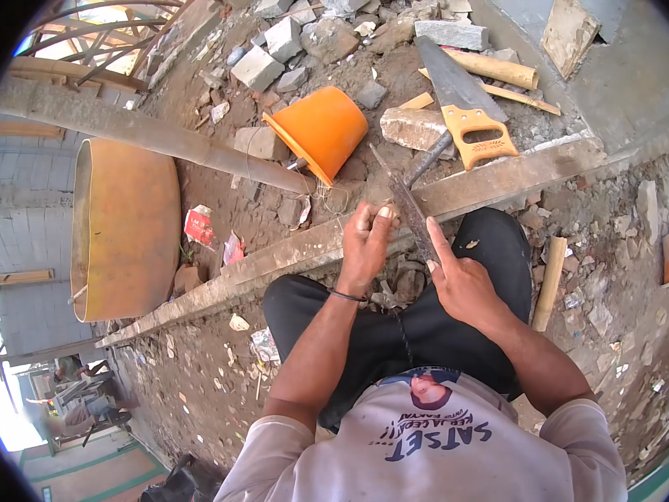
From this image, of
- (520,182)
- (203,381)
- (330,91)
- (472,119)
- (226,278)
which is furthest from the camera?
(203,381)

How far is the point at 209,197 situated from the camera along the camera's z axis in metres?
0.958

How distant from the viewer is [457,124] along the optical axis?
0.414 meters

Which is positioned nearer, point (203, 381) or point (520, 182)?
point (520, 182)

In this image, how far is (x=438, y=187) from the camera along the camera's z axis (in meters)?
0.389

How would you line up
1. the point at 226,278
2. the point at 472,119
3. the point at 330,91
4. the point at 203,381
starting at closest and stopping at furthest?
the point at 472,119
the point at 330,91
the point at 226,278
the point at 203,381

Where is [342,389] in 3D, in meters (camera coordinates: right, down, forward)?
(0.012, 0.279, 0.464)

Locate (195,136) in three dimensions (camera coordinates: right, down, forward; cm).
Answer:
(-28.2, -22.9, 42.2)

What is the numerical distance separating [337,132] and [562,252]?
2.230ft

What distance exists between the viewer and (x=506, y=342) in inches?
10.83

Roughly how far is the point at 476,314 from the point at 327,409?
358 millimetres

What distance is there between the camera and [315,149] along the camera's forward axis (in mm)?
507

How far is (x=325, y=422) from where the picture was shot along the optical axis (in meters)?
0.438

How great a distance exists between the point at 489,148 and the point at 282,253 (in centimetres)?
45.3

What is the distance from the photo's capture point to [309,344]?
1.192 feet

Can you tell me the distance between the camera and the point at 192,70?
1049 millimetres

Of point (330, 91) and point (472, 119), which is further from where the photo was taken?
point (330, 91)

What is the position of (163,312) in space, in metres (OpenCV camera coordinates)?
(-0.724, 0.250, 0.884)

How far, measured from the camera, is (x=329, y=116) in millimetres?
491

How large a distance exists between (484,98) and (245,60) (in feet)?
2.842

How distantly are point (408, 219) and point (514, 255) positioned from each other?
20.1cm

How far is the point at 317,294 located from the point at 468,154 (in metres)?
0.392

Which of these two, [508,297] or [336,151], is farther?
[336,151]
